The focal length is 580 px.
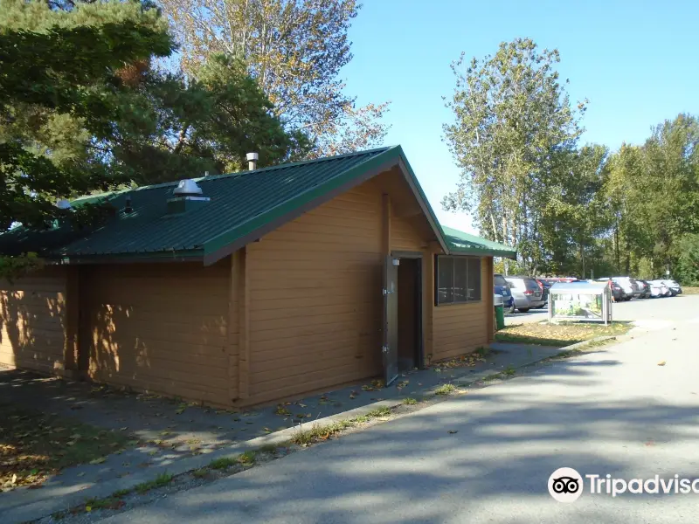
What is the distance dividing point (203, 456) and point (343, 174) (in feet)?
14.8

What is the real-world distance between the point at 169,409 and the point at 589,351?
33.4ft

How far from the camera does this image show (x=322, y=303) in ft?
30.0

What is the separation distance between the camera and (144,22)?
16393mm

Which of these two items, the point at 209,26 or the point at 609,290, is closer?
the point at 609,290

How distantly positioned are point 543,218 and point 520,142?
30.4 ft

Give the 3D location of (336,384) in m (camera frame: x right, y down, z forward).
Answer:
(-0.20, 1.99, 9.35)

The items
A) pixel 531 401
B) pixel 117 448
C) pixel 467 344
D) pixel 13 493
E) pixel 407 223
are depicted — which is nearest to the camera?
pixel 13 493

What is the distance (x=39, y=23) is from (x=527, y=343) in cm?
1600

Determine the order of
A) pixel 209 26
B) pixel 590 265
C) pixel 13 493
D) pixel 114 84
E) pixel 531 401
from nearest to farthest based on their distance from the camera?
pixel 13 493 → pixel 531 401 → pixel 114 84 → pixel 209 26 → pixel 590 265

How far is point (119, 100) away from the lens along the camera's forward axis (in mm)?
17115

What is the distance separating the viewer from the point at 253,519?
4.35 metres

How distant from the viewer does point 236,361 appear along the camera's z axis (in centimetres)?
773

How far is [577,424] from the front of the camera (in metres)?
6.93

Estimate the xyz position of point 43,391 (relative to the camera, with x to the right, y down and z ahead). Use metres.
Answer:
(-4.97, 2.11, 9.38)

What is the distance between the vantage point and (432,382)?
9.93 metres

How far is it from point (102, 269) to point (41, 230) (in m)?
2.46

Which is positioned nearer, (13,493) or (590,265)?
(13,493)

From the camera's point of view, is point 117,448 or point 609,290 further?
point 609,290

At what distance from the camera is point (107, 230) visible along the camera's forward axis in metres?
9.87

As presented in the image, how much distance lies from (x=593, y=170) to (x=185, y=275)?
1947 inches

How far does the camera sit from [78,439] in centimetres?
663

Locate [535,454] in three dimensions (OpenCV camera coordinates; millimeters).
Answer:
(1852, 1922, 5752)
